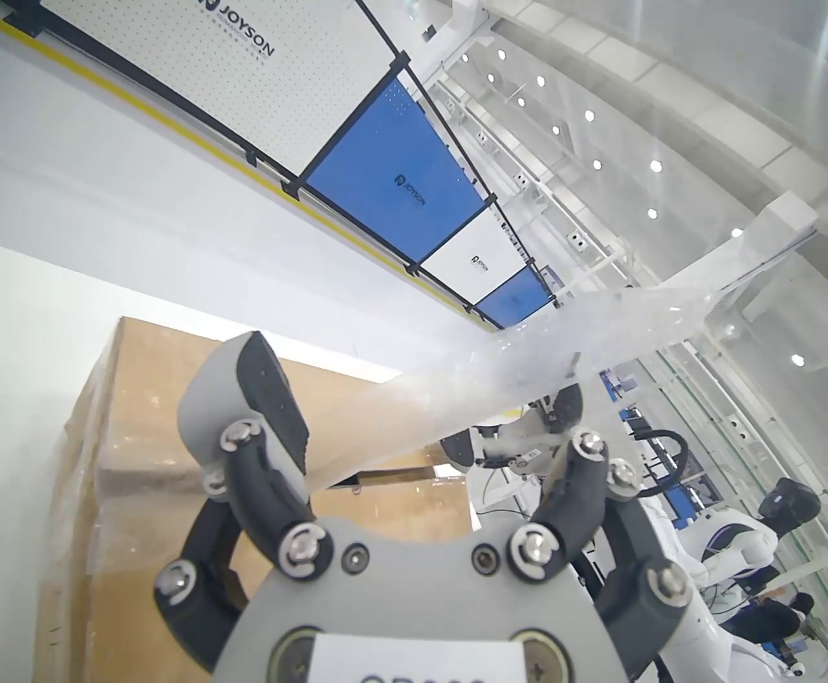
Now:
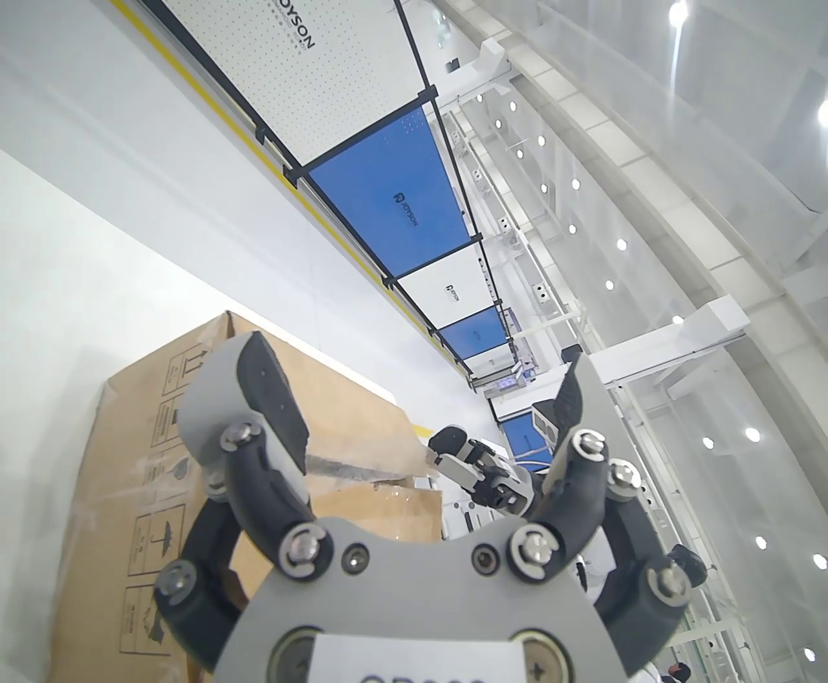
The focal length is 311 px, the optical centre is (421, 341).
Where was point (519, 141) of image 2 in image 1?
[517, 88]
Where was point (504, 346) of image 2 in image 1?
[549, 306]
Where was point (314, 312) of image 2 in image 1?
[342, 315]
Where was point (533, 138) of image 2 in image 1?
[531, 80]
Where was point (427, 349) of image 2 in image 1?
[468, 327]
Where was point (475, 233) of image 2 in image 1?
[487, 195]
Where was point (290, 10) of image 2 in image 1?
[240, 24]
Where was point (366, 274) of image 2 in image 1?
[388, 267]
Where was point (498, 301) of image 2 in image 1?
[530, 260]
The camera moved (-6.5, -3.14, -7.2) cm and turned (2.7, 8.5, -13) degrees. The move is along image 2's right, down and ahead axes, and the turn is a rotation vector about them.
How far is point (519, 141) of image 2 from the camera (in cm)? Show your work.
Match in image 1: (517, 88)
Lens distortion: too large to triangulate
Estimated depth ≈ 960.1 cm
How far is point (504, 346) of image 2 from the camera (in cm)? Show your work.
Match in image 1: (549, 306)
Lens distortion: small
Without the rotation = (549, 306) rotated by (-2.7, -8.5, 13) degrees = (501, 345)
Disparity in x = 501 - 504 = -3 px, too small to triangulate
Estimated depth ≈ 587.3 cm
